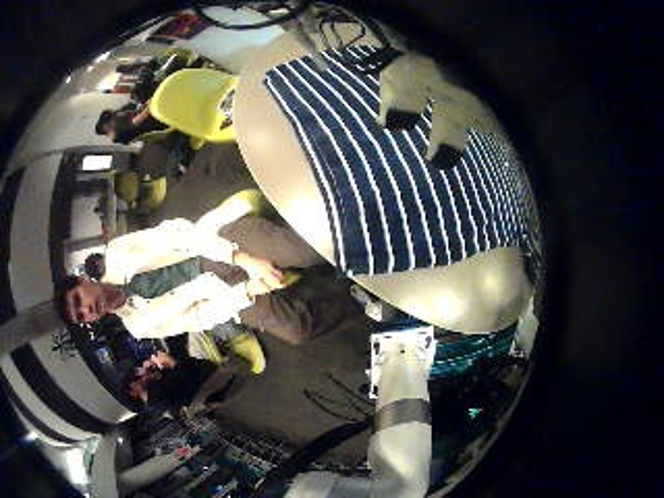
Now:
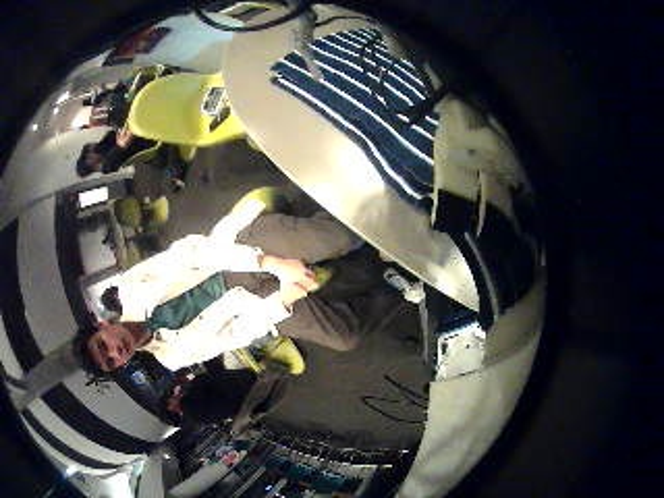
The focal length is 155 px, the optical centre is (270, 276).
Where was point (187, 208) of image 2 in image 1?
[183, 194]
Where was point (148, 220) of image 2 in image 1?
[143, 197]
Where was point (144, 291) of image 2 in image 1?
[127, 259]
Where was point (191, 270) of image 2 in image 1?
[173, 250]
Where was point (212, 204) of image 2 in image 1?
[207, 195]
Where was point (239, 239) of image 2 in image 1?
[221, 233]
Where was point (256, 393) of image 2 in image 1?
[213, 381]
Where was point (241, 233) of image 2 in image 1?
[224, 227]
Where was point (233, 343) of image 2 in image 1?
[197, 324]
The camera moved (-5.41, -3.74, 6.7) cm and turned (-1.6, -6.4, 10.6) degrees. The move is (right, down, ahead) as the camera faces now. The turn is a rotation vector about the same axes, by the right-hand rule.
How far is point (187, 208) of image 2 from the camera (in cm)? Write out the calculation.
Match in image 1: (183, 194)
Lens distortion: too large to triangulate
Depth ≈ 163.0 cm
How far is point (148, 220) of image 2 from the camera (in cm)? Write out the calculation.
Match in image 1: (143, 197)
Lens distortion: too large to triangulate
Depth ≈ 196.4 cm
